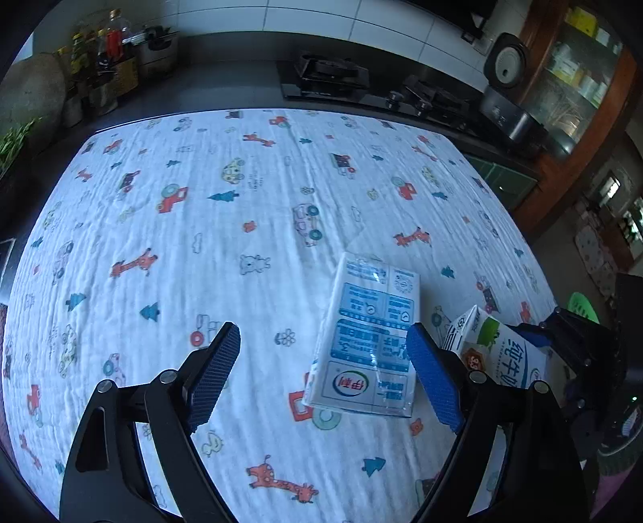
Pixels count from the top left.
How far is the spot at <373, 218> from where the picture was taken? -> 27 cm
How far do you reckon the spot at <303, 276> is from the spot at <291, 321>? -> 4 cm
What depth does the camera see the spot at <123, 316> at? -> 15 cm
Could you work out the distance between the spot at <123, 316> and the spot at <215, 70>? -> 75 cm
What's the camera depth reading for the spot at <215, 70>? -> 54 cm
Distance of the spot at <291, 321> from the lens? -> 19 cm
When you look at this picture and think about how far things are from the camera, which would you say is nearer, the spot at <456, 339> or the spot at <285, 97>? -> The spot at <456, 339>
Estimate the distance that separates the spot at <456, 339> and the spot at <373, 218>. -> 16 cm
